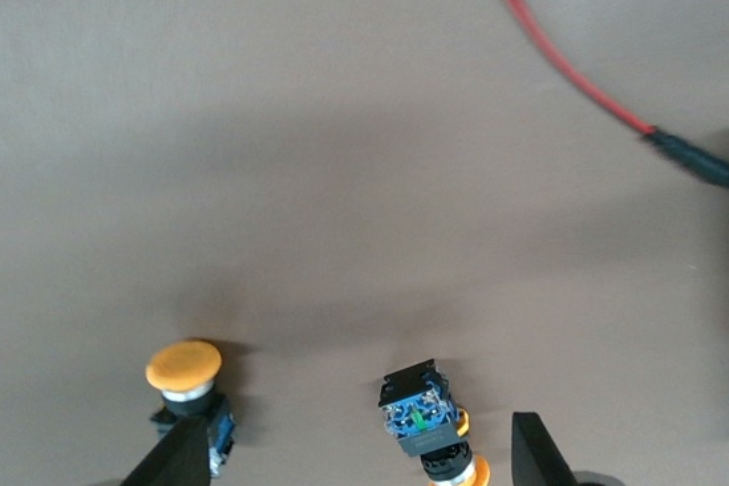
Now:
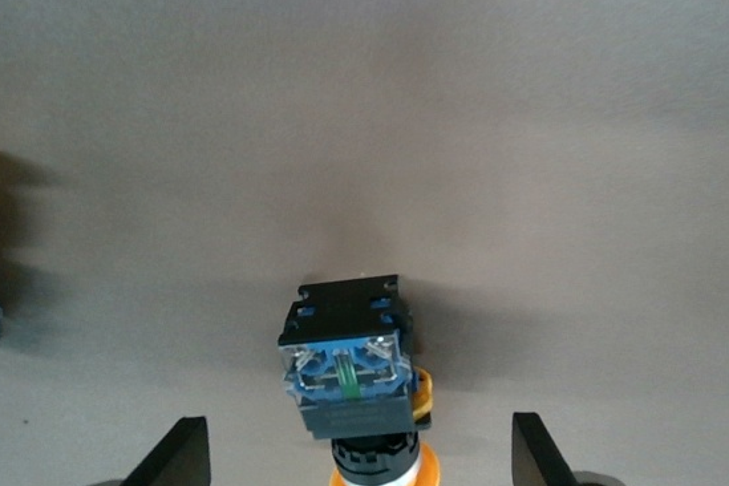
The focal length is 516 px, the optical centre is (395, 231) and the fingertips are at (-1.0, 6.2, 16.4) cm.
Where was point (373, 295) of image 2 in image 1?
[421, 372]
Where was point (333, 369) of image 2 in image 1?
[409, 414]
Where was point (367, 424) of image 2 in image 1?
[434, 442]
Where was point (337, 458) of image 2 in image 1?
[425, 467]
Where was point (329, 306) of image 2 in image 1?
[401, 382]
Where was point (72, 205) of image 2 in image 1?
[266, 359]
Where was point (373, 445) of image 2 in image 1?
[442, 455]
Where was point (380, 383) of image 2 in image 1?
[434, 416]
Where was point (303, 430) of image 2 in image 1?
[403, 454]
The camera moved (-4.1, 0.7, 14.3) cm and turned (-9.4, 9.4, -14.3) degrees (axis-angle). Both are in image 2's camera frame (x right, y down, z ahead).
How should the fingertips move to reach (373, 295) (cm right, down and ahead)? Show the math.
In image 1: (421, 372)
Lens distortion: small
Without the rotation = (421, 372) rotated by (9.4, -9.4, 14.3) degrees = (313, 277)
Parallax in x = 313 - 373 = -60 px
Pixels from centre = 313 - 395 = -82 px
Depth = (focal length * move right - pixels from centre * move ahead) / parallax = (516 * (-4.1) - (-82) * 14.3) / (-60) = (-2115.6 - (-1172.6)) / (-60) = -943 / (-60) = 15.7 cm
Right of the camera = (x - centre x) * depth / focal length = (373 - 395) * 15.7 / 516 = -0.7 cm
Down from the camera = (y - centre y) * depth / focal length = (295 - 231) * 15.7 / 516 = 1.9 cm
From the fingertips = (right, down, depth) - fingertips = (-0.7, 1.9, 15.7) - (-1.0, 6.2, 16.4) = (0.3, -4.3, -0.7) cm
Between the fingers? no
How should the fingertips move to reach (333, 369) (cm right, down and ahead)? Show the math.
In image 1: (409, 414)
Lens distortion: small
Without the rotation = (409, 414) rotated by (9.4, -9.4, 14.3) degrees = (291, 313)
Parallax in y = 313 - 369 = -56 px
Pixels from centre = 313 - 231 = 82 px
Depth = (focal length * move down - pixels from centre * move ahead) / parallax = (516 * 0.7 - 82 * 14.3) / (-56) = (361.2 - 1172.6) / (-56) = -811.4 / (-56) = 14.5 cm
Right of the camera = (x - centre x) * depth / focal length = (333 - 395) * 14.5 / 516 = -1.7 cm
Down from the camera = (y - centre y) * depth / focal length = (369 - 231) * 14.5 / 516 = 3.9 cm
From the fingertips = (right, down, depth) - fingertips = (-1.7, 3.9, 14.5) - (-1.0, 6.2, 16.4) = (-0.7, -2.3, -1.9) cm
Between the fingers? no
